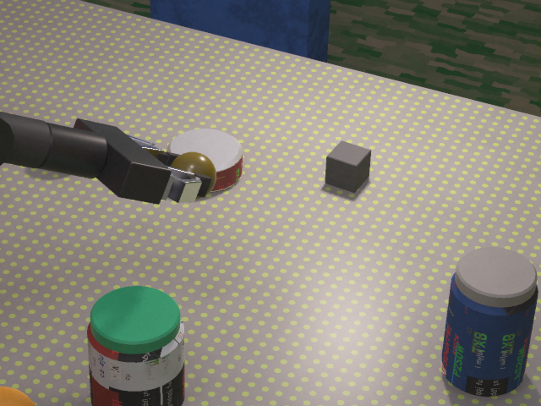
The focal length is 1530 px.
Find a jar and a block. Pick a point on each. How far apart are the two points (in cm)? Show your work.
Jar: at (489, 321), depth ~ 138.2 cm
Block: at (347, 167), depth ~ 168.8 cm
Offset in the image plane ~ 18.6 cm
Depth offset = 168.8 - 138.2 = 30.6 cm
Straight-line distance = sqrt(offset in the image plane**2 + depth offset**2) = sqrt(18.6**2 + 30.6**2) = 35.8 cm
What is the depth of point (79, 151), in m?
1.366
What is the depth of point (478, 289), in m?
1.374
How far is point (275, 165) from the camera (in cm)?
174.3
